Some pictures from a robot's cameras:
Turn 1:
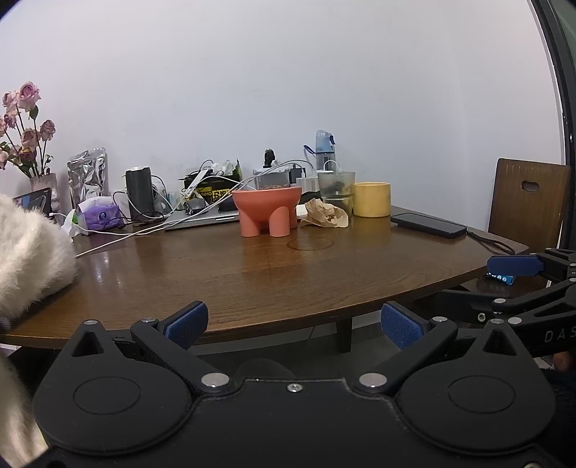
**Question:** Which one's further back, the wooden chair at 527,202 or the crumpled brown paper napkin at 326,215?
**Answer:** The wooden chair

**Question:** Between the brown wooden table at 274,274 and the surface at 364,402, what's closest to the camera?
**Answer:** The surface at 364,402

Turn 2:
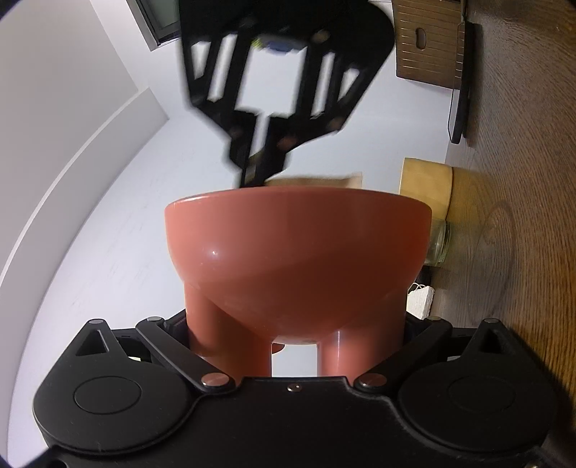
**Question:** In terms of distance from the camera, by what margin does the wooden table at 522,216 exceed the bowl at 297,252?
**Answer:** Approx. 0.02 m

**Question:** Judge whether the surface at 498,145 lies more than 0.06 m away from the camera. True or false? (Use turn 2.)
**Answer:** True

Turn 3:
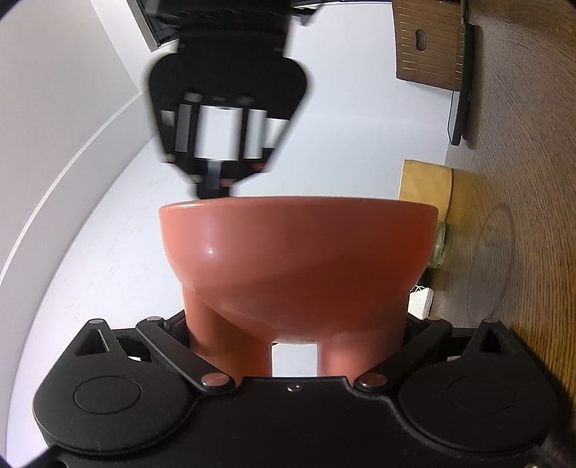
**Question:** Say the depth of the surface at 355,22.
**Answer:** Approx. 0.87 m

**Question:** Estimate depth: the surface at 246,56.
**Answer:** Approx. 0.15 m

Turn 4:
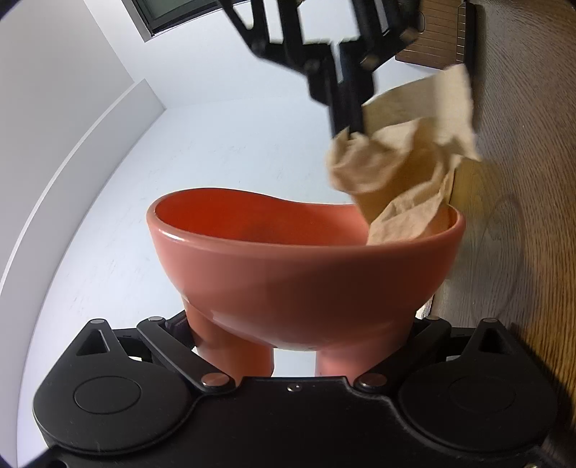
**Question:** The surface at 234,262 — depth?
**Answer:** Approx. 0.06 m

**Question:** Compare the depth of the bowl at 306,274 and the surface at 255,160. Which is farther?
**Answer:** The surface at 255,160

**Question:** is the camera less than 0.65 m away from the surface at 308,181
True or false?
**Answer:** False

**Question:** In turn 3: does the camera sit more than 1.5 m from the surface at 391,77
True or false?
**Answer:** False

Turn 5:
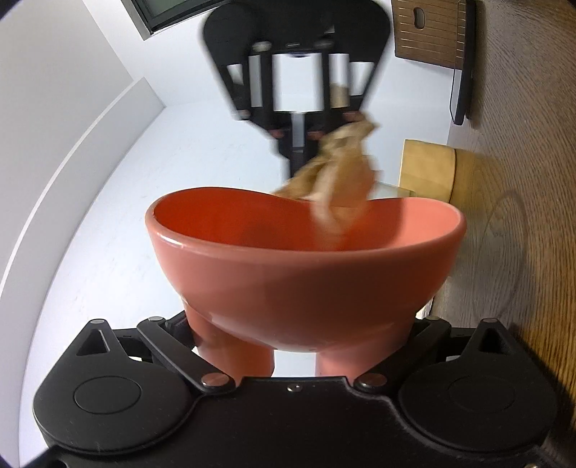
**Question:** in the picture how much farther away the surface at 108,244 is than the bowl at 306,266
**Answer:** Approx. 1.00 m

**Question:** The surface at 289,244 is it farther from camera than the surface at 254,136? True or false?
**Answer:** False

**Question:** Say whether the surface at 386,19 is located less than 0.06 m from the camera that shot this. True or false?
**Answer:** False

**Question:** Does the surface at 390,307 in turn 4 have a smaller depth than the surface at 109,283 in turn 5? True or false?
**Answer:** True

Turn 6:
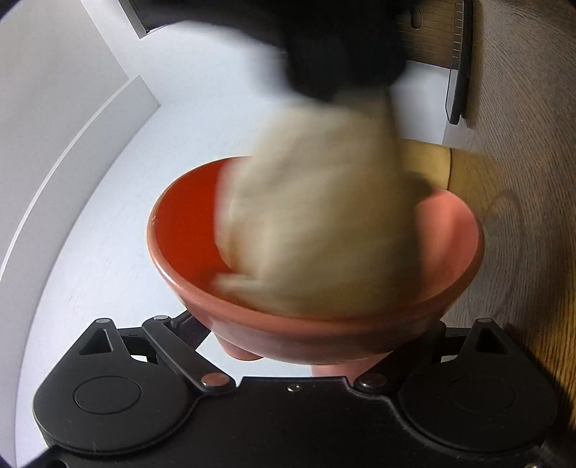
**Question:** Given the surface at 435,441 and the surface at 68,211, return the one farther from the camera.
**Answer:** The surface at 68,211

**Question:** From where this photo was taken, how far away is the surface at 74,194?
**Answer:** Approx. 1.20 m

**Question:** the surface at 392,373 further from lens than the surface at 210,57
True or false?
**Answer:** False

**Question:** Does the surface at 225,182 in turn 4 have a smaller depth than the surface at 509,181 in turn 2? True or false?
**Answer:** False

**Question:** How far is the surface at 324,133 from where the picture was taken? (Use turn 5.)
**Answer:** Approx. 0.15 m

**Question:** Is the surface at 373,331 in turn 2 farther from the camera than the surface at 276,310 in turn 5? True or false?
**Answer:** True

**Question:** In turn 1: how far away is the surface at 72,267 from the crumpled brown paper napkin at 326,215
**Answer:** Approx. 0.50 m

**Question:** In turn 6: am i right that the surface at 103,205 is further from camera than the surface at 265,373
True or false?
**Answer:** True

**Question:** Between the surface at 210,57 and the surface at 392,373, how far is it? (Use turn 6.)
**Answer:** Approx. 1.59 m

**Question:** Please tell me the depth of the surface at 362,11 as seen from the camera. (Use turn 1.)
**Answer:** Approx. 0.85 m

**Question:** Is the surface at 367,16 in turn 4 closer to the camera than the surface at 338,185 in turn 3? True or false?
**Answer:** True

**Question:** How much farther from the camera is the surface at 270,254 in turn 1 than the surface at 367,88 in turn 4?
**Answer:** 0.32 m

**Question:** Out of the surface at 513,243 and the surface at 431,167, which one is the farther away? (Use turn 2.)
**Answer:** The surface at 431,167

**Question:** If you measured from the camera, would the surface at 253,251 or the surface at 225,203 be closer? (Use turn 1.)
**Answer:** The surface at 253,251

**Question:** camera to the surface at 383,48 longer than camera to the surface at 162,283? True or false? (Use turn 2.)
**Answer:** False

